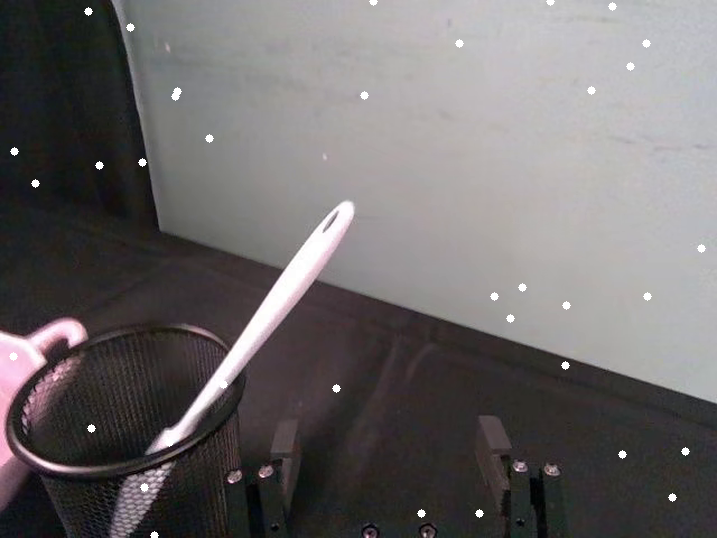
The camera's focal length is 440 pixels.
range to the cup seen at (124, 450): 23.0 centimetres.
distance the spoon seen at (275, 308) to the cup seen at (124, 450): 12.9 centimetres.
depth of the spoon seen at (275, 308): 18.0 centimetres.
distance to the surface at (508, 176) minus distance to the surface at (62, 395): 44.1 centimetres.
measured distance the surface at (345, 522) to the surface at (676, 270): 57.7 centimetres.
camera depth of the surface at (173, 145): 87.8 centimetres.
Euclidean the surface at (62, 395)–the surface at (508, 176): 59.4 centimetres.
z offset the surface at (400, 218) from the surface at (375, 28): 11.0 centimetres.
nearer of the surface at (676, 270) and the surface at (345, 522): The surface at (345, 522).
